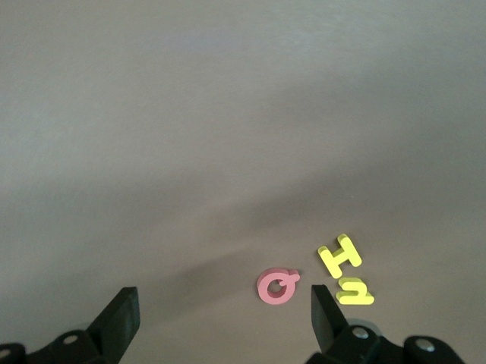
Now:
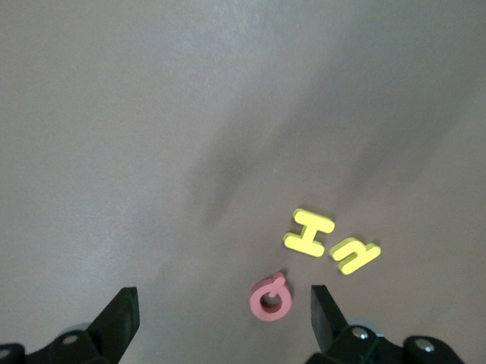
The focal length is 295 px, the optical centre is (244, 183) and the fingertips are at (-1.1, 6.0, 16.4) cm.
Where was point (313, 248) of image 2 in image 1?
[335, 269]
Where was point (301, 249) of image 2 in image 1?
[328, 264]
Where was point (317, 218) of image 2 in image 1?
[355, 251]
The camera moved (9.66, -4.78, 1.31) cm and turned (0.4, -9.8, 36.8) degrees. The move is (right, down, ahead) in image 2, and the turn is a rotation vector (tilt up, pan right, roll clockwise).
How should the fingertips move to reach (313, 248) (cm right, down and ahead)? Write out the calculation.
Same point in image 1: (335, 269)
Lens distortion: small
Without the rotation = (335, 269) rotated by (-0.4, 9.8, -36.8) degrees = (429, 184)
Shift in x = 429 - 313 = 116 px
Pixels from centre = 429 - 244 = 185 px
Depth = (focal length * move right - pixels from centre * move ahead) / shift = (295 * 9.66 - 185 * 1.31) / 116 = (2849.7 - 242.35) / 116 = 2607.35 / 116 = 22.5 cm
Right of the camera = (x - centre x) * depth / focal length = (313 - 244) * 22.5 / 295 = 5.3 cm
Down from the camera = (y - centre y) * depth / focal length = (248 - 183) * 22.5 / 295 = 5.0 cm
Offset = (right, down, depth) - fingertips = (5.3, 5.0, 22.5) - (-1.1, 6.0, 16.4) = (6.4, -1.0, 6.1) cm
Would the fingertips close on that exact spot? no
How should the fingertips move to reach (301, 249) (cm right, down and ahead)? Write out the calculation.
Same point in image 1: (328, 264)
Lens distortion: small
Without the rotation = (328, 264) rotated by (-0.4, 9.8, -36.8) degrees = (419, 184)
Shift in x = 419 - 301 = 118 px
Pixels from centre = 419 - 244 = 175 px
Depth = (focal length * move right - pixels from centre * move ahead) / shift = (295 * 9.66 - 175 * 1.31) / 118 = (2849.7 - 229.25) / 118 = 2620.45 / 118 = 22.2 cm
Right of the camera = (x - centre x) * depth / focal length = (301 - 244) * 22.2 / 295 = 4.3 cm
Down from the camera = (y - centre y) * depth / focal length = (249 - 183) * 22.2 / 295 = 5.0 cm
Offset = (right, down, depth) - fingertips = (4.3, 5.0, 22.2) - (-1.1, 6.0, 16.4) = (5.4, -1.0, 5.8) cm
Would the fingertips close on that exact spot? no
